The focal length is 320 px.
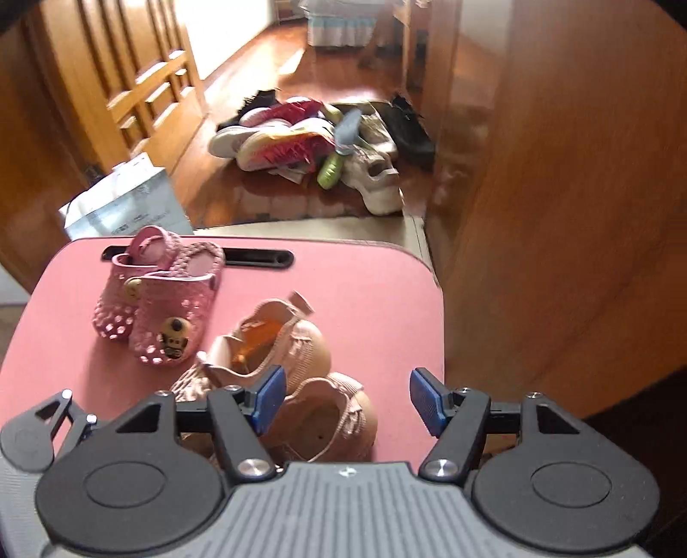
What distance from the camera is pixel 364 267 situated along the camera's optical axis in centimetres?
31.9

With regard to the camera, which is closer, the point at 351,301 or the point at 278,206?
the point at 351,301

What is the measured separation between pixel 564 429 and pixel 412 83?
1508 millimetres

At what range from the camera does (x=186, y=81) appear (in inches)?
35.40

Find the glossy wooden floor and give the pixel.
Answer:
(266, 86)

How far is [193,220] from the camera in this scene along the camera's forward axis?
76.6 cm

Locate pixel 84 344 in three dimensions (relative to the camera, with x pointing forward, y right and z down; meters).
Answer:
(0.278, -0.307, 0.055)

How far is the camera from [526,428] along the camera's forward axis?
0.065 m

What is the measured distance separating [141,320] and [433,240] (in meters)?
0.561

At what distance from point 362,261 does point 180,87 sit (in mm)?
1103

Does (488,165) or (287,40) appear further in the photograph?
(287,40)

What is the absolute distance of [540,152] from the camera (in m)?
0.163

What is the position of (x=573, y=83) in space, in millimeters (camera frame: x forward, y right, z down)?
(111, 123, -116)

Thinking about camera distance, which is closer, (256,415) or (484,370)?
(256,415)

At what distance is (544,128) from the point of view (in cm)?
15.2

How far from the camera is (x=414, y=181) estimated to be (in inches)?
31.50

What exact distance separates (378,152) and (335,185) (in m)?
0.155

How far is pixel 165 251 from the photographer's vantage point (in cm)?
31.4
